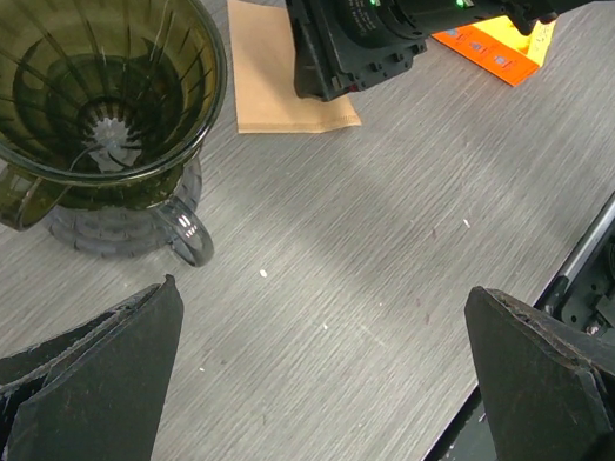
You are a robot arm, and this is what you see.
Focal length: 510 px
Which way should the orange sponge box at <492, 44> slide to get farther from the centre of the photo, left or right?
right
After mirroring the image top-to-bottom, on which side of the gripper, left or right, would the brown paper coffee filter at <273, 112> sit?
left
